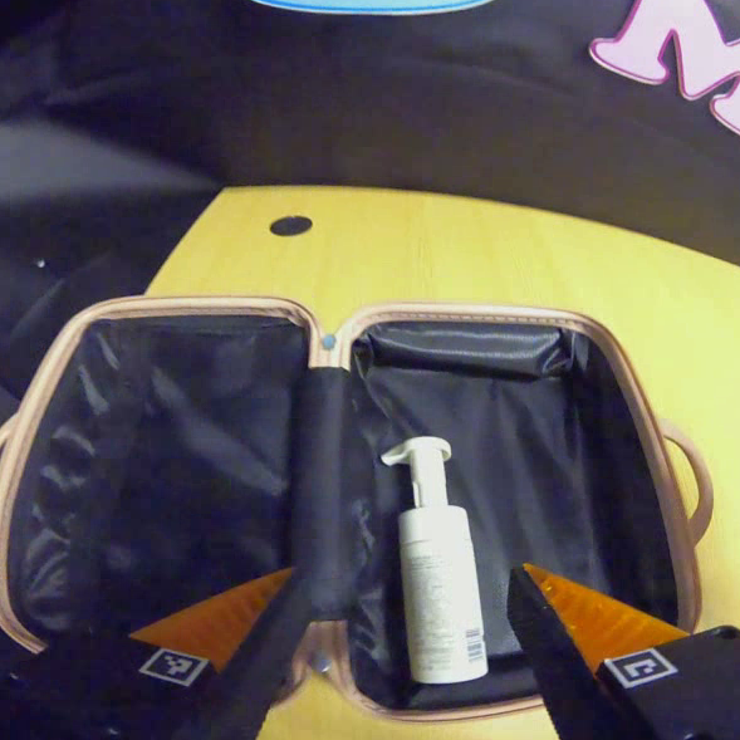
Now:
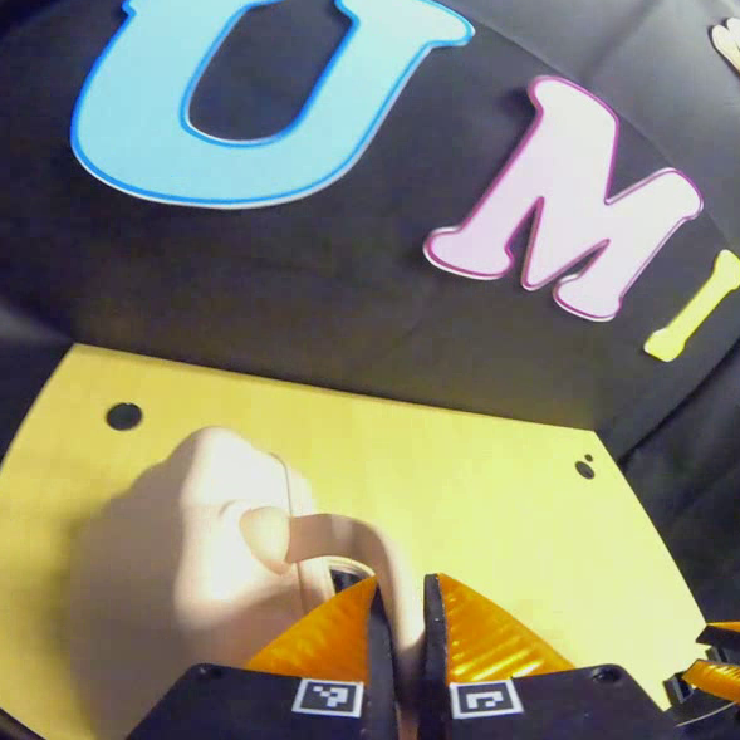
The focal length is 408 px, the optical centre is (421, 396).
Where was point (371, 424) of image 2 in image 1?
[556, 239]
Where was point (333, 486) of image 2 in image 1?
[534, 289]
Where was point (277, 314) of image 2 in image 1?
[455, 111]
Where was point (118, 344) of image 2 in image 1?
[275, 179]
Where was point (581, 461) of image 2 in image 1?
out of view
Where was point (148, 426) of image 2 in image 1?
[315, 243]
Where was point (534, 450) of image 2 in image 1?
[713, 277]
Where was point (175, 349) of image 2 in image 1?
[339, 166]
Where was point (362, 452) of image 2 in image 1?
[555, 261]
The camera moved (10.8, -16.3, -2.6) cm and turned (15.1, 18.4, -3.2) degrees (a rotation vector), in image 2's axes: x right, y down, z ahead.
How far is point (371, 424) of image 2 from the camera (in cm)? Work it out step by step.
Match in image 1: (556, 239)
Lens distortion: too large to triangulate
Depth by eye ~ 69.4 cm
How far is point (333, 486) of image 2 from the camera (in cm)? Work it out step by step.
Match in image 1: (534, 289)
Lens distortion: too large to triangulate
Depth by eye ~ 56.5 cm
